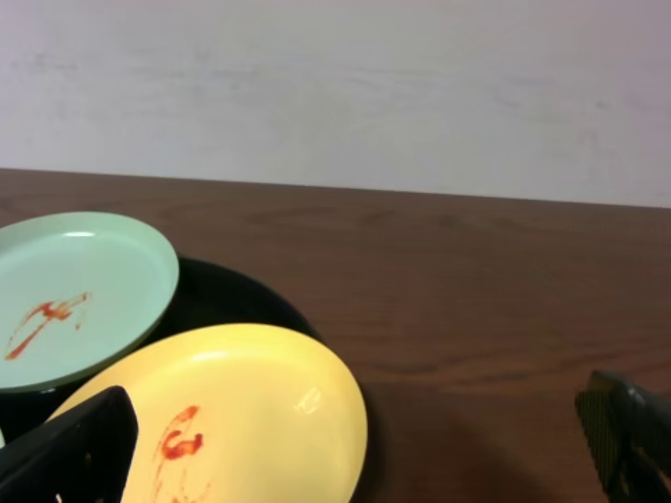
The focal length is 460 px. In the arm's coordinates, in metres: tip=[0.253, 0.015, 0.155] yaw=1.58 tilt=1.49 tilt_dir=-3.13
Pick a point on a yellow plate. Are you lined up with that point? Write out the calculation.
Yellow plate: at (245, 396)
Going straight down, the gripper lands: below the picture
Error right in the picture ≈ -0.058 m
Error up in the picture ≈ 0.138 m
Picture right, in the arm's axes = (cos(yaw), sin(yaw)) = (cos(1.58), sin(1.58)) = (-0.009, 1.000)
Picture up, in the arm's axes = (-sin(yaw), cos(yaw)) = (-1.000, -0.009)
Move = error right · picture right + error up · picture up = -0.058 · (-0.009, 1.000) + 0.138 · (-1.000, -0.009) = (-0.137, -0.059) m
New position = tip + move = (0.253, 0.015) + (-0.137, -0.059) = (0.116, -0.044) m
Length of the move = √((-0.137)² + (-0.059)²) = 0.149 m
Lined up (within 0.02 m)? 0.149 ≥ 0.02, so no
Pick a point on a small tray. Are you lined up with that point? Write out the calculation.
Small tray: at (220, 298)
Going straight down, the gripper lands: below the picture
Error right in the picture ≈ -0.103 m
Error up in the picture ≈ 0.249 m
Picture right, in the arm's axes = (cos(yaw), sin(yaw)) = (cos(1.58), sin(1.58)) = (-0.009, 1.000)
Picture up, in the arm's axes = (-sin(yaw), cos(yaw)) = (-1.000, -0.009)
Move = error right · picture right + error up · picture up = -0.103 · (-0.009, 1.000) + 0.249 · (-1.000, -0.009) = (-0.248, -0.105) m
New position = tip + move = (0.253, 0.015) + (-0.248, -0.105) = (0.005, -0.090) m
Length of the move = √((-0.248)² + (-0.105)²) = 0.269 m
Lined up (within 0.02 m)? 0.269 ≥ 0.02, so no
